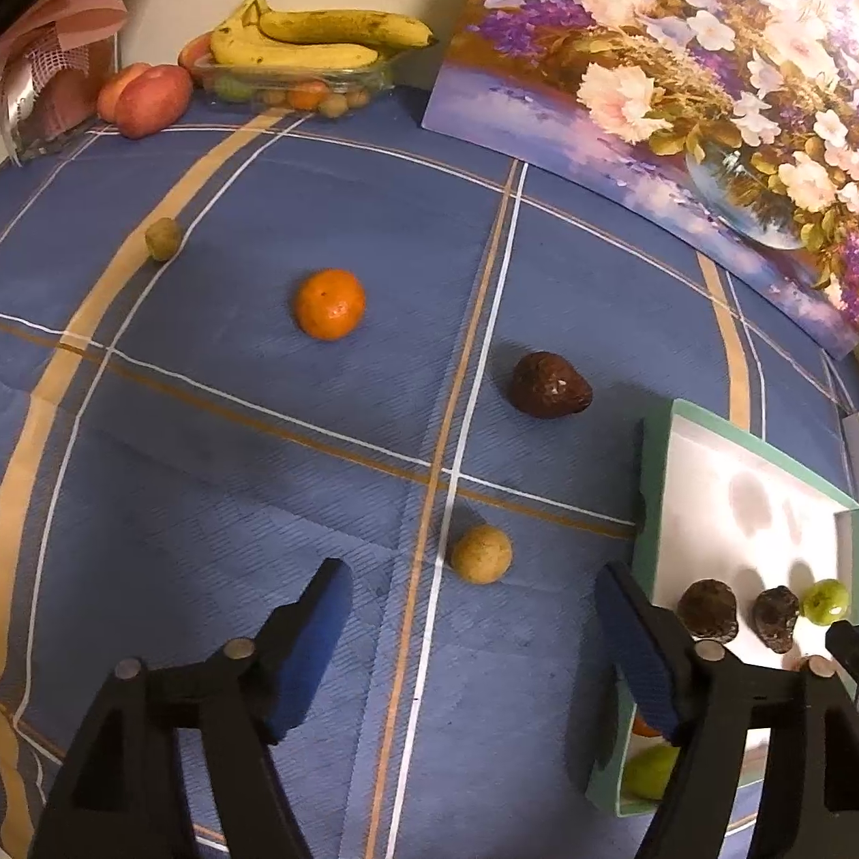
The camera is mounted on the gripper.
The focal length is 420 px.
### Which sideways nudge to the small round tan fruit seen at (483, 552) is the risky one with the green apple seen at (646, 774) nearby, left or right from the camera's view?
right

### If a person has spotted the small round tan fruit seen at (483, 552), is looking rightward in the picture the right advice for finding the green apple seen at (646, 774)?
yes

